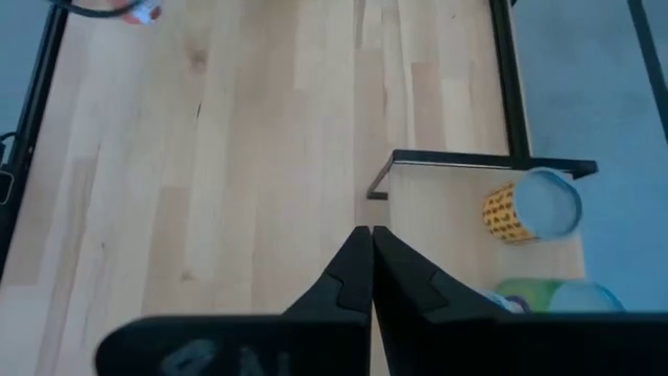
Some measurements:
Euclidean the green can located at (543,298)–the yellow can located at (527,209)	3 inches
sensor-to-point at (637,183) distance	56 inches
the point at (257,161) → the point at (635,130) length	71 inches
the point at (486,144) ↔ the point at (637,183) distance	55 inches
